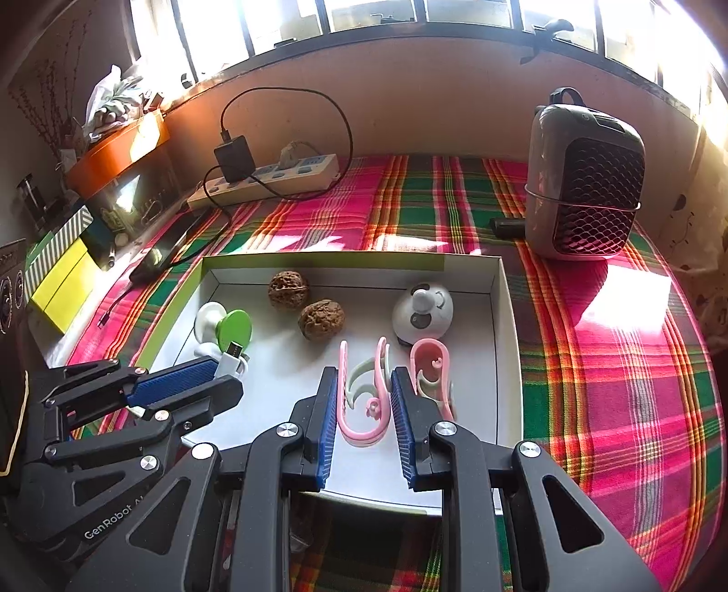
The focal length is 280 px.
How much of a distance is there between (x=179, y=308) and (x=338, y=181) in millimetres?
251

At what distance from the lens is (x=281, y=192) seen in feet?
1.138

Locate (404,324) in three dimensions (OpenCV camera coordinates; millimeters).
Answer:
(25, 11, 166)

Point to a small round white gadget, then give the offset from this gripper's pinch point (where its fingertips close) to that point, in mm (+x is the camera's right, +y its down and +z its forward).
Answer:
(423, 312), offset (35, -32, 31)

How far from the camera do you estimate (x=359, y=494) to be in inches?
4.70

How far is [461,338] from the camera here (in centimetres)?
16.8

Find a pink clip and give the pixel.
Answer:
(364, 401)

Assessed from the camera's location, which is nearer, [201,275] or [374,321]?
[374,321]

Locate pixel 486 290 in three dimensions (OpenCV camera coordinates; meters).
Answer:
(0.087, -0.010, 0.182)

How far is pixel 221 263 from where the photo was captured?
21.9 centimetres

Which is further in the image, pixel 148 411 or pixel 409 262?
pixel 409 262

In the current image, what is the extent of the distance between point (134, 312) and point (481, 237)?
0.381 metres

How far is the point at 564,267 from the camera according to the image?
0.194 m

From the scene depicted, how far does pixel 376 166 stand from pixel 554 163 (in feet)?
0.903

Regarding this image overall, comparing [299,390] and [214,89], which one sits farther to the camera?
[214,89]

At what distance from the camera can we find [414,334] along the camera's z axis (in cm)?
16.0

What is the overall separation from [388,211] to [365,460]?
0.236 meters

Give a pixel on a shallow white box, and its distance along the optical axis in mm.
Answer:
(505,319), 142 mm

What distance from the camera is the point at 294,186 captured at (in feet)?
1.108

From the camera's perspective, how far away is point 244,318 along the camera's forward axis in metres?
0.181
